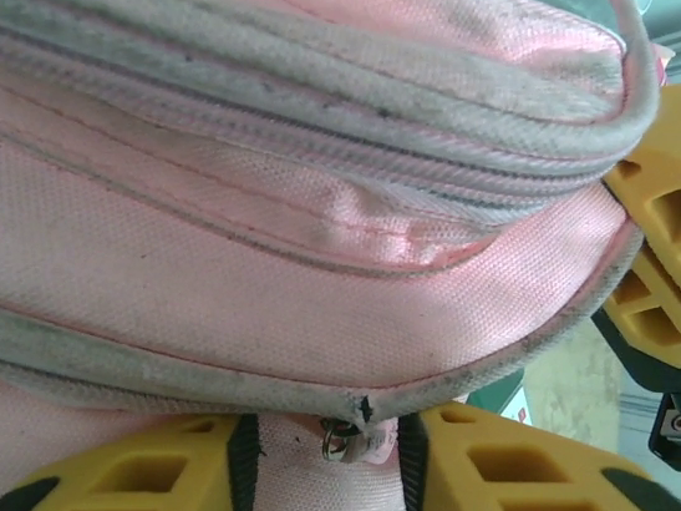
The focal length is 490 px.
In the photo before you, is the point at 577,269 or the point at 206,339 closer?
the point at 206,339

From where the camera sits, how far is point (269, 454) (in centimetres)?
8.4

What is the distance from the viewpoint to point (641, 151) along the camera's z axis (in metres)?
0.100

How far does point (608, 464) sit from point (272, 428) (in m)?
0.050

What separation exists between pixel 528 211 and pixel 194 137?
0.050 metres

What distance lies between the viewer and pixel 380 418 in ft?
0.250

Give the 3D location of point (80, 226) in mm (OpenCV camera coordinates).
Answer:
(-35, -4, 64)

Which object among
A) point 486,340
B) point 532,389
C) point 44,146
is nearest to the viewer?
point 44,146

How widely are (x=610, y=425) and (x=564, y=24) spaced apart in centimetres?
67.6

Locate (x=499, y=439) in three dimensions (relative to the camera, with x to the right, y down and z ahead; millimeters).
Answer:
(24, 27, 74)

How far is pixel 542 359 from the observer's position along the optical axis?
49.5 cm

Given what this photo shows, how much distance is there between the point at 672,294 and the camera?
11.1 cm

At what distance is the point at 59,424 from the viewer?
71mm

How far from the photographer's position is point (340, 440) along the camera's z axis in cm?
8.4

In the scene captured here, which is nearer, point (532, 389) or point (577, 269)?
point (577, 269)

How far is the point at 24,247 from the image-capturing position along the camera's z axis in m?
0.062

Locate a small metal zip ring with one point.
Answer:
(335,440)

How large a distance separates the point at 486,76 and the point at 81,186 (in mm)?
56
